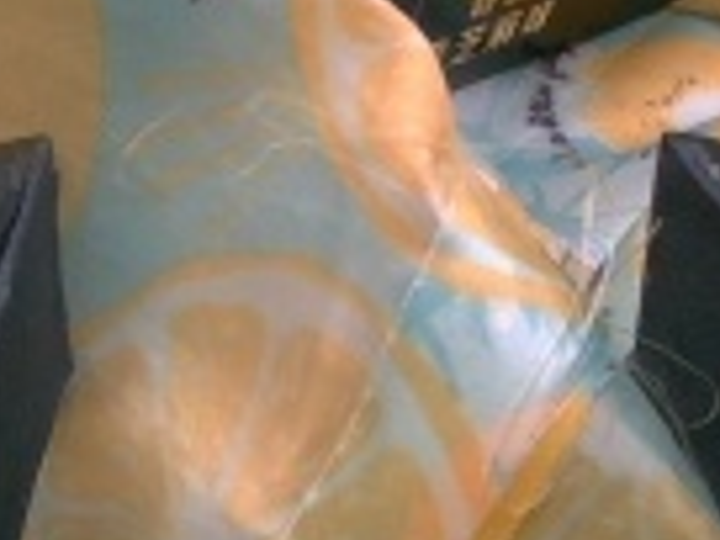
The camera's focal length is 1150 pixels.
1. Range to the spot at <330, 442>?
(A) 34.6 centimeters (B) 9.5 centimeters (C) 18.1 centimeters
B
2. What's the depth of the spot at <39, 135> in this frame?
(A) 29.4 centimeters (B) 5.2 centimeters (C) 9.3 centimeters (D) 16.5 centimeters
C
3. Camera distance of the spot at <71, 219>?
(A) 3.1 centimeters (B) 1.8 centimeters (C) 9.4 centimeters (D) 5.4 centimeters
C
